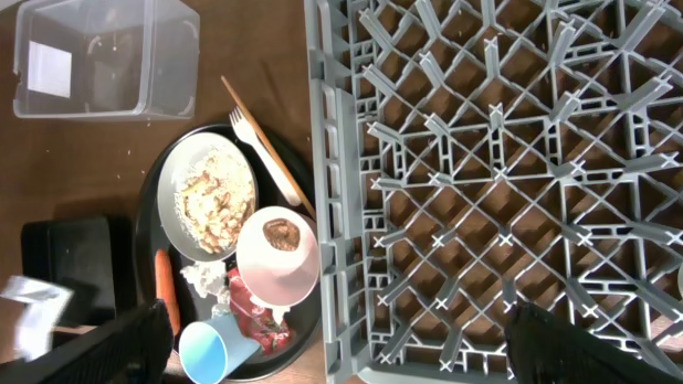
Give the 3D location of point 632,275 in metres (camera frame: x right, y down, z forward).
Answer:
(0.258, 0.074, 0.316)

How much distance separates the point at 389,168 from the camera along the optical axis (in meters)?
0.409

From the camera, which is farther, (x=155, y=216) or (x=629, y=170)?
(x=155, y=216)

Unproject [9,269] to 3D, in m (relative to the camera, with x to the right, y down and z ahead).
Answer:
(-0.727, 0.171, 0.776)

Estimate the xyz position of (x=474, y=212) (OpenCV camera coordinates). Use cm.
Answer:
(13.9, 2.1, 37.3)

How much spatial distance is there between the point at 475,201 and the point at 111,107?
63.1 cm

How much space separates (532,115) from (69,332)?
84.6 cm

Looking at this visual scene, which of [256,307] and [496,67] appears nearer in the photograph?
[496,67]

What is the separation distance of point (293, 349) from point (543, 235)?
1.062 feet

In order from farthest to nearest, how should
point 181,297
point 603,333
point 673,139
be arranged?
point 181,297 > point 603,333 > point 673,139

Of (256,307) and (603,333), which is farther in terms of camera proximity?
(256,307)

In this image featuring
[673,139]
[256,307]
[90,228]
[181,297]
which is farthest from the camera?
[90,228]

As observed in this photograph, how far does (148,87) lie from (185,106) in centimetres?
7.4

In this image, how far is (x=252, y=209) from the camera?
483 millimetres

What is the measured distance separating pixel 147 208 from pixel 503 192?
20.60 inches

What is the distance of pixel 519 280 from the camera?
1.172 feet

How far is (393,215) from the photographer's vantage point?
0.409 metres

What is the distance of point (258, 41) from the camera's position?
1.640 ft

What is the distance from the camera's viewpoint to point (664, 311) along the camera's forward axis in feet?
0.846

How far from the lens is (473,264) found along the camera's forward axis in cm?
36.4

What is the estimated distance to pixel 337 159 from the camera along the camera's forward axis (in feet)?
1.222

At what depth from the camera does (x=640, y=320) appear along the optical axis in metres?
0.314
